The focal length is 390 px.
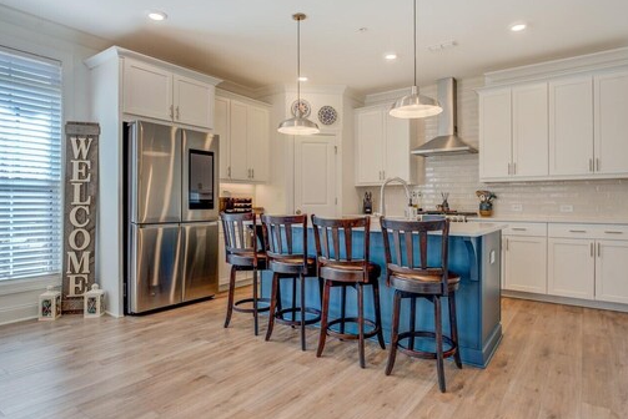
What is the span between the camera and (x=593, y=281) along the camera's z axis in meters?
3.85

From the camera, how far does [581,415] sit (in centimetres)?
192

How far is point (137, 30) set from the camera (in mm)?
3947

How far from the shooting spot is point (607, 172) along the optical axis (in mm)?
3959

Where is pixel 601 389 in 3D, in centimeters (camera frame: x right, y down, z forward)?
(170, 107, 218)

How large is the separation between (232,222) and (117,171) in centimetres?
143

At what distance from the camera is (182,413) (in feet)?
6.76

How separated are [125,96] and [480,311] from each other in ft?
12.1

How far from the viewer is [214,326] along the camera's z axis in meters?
3.51

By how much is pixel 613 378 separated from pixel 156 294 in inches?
151

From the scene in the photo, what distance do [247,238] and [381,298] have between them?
1.94 metres

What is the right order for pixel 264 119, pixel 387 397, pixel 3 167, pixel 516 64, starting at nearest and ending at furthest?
pixel 387 397 < pixel 3 167 < pixel 516 64 < pixel 264 119

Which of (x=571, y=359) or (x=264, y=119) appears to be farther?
(x=264, y=119)

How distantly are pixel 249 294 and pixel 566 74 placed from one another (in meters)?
4.45

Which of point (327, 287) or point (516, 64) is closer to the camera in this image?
point (327, 287)

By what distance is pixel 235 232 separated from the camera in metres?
3.36

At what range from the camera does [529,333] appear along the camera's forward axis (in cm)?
317

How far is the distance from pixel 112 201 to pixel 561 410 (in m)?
4.00

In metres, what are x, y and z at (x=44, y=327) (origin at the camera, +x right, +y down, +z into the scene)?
(-2.39, 1.05, 3.57)

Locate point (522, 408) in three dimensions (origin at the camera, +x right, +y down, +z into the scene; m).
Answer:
(1.12, 1.07, 2.01)

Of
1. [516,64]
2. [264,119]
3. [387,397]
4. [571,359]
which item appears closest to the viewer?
[387,397]

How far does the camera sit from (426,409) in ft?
6.64
